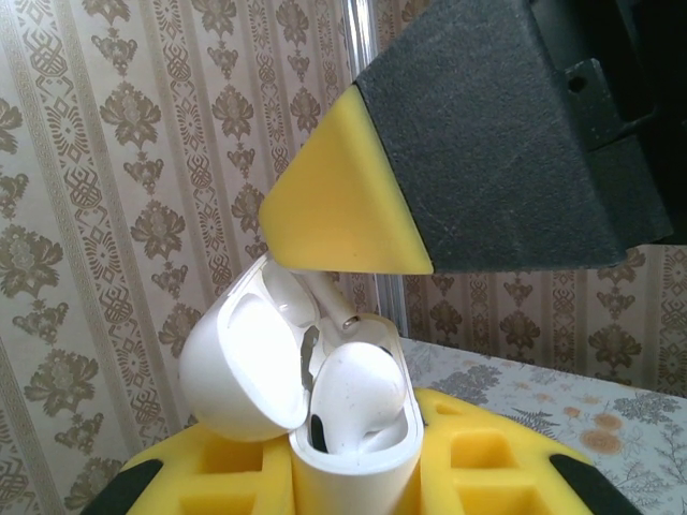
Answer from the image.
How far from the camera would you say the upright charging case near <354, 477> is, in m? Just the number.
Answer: 0.056
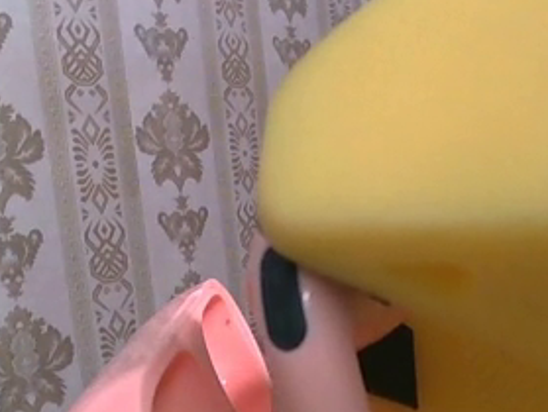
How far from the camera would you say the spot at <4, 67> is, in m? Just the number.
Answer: 0.494
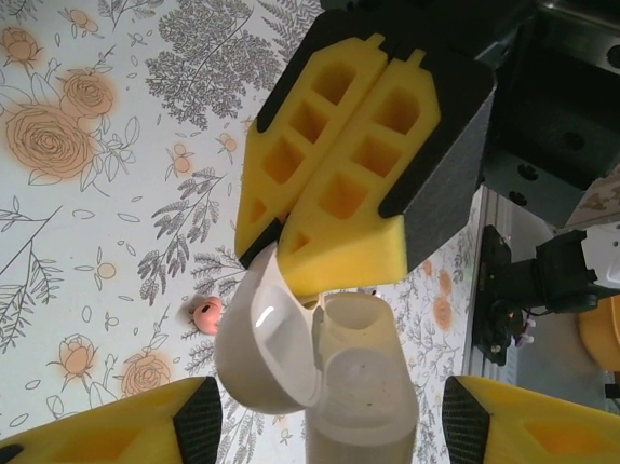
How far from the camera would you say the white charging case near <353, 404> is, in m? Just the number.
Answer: 0.086
